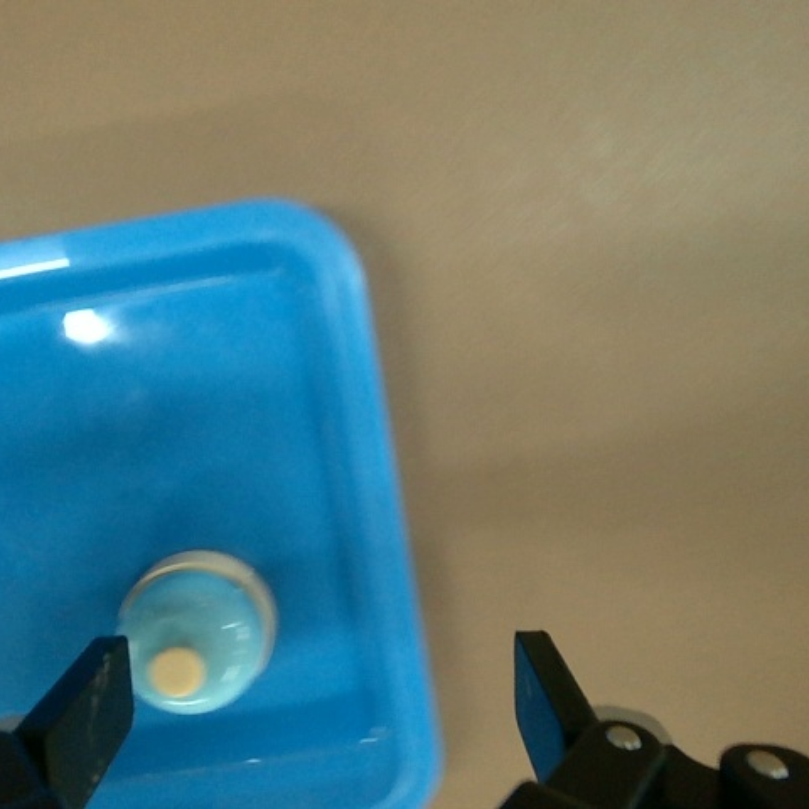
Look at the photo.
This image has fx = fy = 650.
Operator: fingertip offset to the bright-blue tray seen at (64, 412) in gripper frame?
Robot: It's 11.4cm to the left, 4.5cm up and 11.5cm forward.
